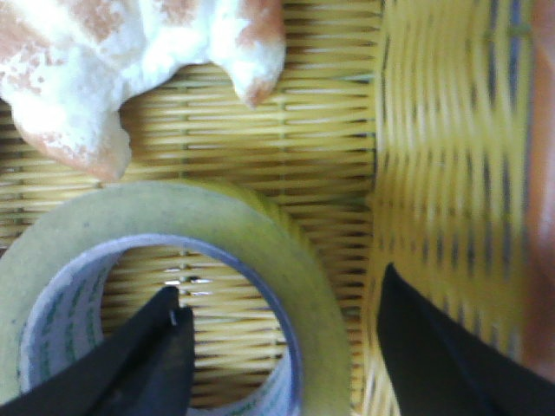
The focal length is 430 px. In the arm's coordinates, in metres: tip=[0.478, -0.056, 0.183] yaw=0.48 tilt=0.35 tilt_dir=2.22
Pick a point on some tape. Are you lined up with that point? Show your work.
Tape: at (55, 270)
Going straight down, the gripper lands at: (286, 310)
Gap right in the picture ≈ -0.067 m
Gap up in the picture ≈ 0.012 m
Picture right, in the arm's axes = (cos(yaw), sin(yaw)) = (cos(0.48), sin(0.48)) = (0.887, 0.462)
Picture up, in the arm's axes = (-sin(yaw), cos(yaw)) = (-0.462, 0.887)
Move = gap right × picture right + gap up × picture up = -0.067 × (0.887, 0.462) + 0.012 × (-0.462, 0.887) = (-0.065, -0.020) m
Target = tip + move = (0.478, -0.056) + (-0.065, -0.020) = (0.413, -0.076) m
Distance to move = √((-0.065)² + (-0.020)²) = 0.068 m
Lined up (within 0.02 m)? 0.068 ≥ 0.02, so no
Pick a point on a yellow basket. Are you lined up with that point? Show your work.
Yellow basket: at (386, 140)
Going straight down, the gripper lands at: (286, 310)
Gap right in the picture ≈ 0.036 m
Gap up in the picture ≈ 0.052 m
Picture right, in the arm's axes = (cos(yaw), sin(yaw)) = (cos(0.48), sin(0.48)) = (0.887, 0.462)
Picture up, in the arm's axes = (-sin(yaw), cos(yaw)) = (-0.462, 0.887)
Move = gap right × picture right + gap up × picture up = 0.036 × (0.887, 0.462) + 0.052 × (-0.462, 0.887) = (0.008, 0.063) m
Target = tip + move = (0.478, -0.056) + (0.008, 0.063) = (0.486, 0.007) m
Distance to move = √(0.008² + 0.063²) = 0.064 m
Lined up (within 0.02 m)? 0.064 ≥ 0.02, so no
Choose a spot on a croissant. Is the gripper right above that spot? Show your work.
Croissant: at (78, 56)
Going straight down, the gripper lands at: (286, 310)
Gap right in the picture ≈ -0.063 m
Gap up in the picture ≈ 0.077 m
Picture right, in the arm's axes = (cos(yaw), sin(yaw)) = (cos(0.48), sin(0.48)) = (0.887, 0.462)
Picture up, in the arm's axes = (-sin(yaw), cos(yaw)) = (-0.462, 0.887)
Move = gap right × picture right + gap up × picture up = -0.063 × (0.887, 0.462) + 0.077 × (-0.462, 0.887) = (-0.091, 0.039) m
Target = tip + move = (0.478, -0.056) + (-0.091, 0.039) = (0.387, -0.017) m
Distance to move = √((-0.091)² + 0.039²) = 0.099 m
Lined up (within 0.02 m)? 0.099 ≥ 0.02, so no
